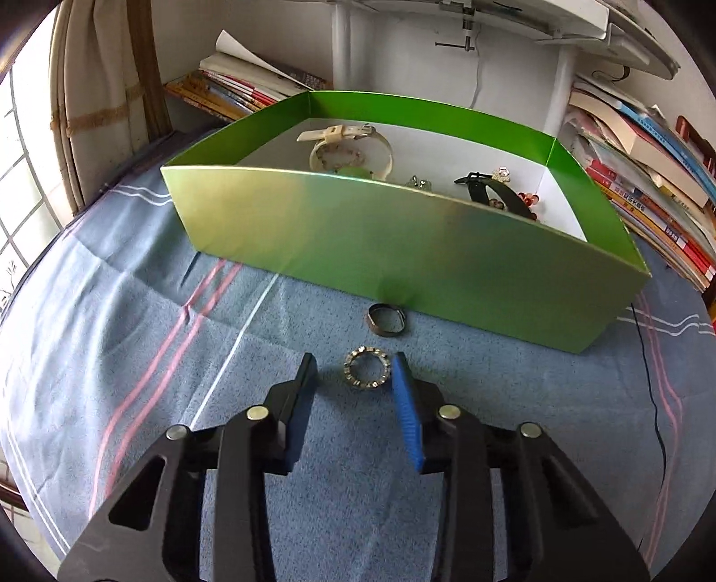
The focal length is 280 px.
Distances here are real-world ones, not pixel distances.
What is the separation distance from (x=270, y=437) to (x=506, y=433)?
0.071 metres

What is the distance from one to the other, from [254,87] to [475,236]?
1.315 ft

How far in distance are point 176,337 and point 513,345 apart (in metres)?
0.194

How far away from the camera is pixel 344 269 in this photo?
0.141 metres

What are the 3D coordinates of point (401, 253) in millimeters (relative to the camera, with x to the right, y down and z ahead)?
(21, -17, 119)

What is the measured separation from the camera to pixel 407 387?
3.61 inches

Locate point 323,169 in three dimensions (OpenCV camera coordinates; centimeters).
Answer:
(-2.5, -10.1, 21.2)

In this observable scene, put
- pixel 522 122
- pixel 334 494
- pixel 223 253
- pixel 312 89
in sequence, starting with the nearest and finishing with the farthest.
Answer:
pixel 334 494 < pixel 223 253 < pixel 312 89 < pixel 522 122

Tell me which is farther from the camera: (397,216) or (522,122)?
(522,122)

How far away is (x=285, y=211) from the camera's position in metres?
0.123

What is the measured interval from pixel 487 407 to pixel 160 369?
0.175m

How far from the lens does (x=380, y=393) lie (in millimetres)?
121

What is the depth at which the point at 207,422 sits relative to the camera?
0.353 feet

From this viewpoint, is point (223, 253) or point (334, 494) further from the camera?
point (223, 253)

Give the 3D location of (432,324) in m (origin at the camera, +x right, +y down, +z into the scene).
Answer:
(0.042, 0.018, 0.144)

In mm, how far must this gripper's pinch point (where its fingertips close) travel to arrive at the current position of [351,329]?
22

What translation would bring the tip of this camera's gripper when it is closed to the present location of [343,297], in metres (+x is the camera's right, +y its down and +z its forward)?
(-0.007, -0.033, 0.027)

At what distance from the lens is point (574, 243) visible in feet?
0.265

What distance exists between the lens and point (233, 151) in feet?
0.600

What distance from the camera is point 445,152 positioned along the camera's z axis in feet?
0.775

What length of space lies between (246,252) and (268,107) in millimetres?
146

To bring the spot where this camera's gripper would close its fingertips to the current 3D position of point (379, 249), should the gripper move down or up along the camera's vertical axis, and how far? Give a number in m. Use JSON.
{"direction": "up", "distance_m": 0.055}

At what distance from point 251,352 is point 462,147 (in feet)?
0.855

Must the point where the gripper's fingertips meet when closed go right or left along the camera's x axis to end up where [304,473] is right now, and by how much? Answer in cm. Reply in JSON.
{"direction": "left", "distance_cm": 2.2}

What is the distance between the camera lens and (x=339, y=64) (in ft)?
1.065

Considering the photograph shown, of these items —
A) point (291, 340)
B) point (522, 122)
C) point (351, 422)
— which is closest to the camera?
point (351, 422)

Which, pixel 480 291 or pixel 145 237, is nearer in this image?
pixel 480 291
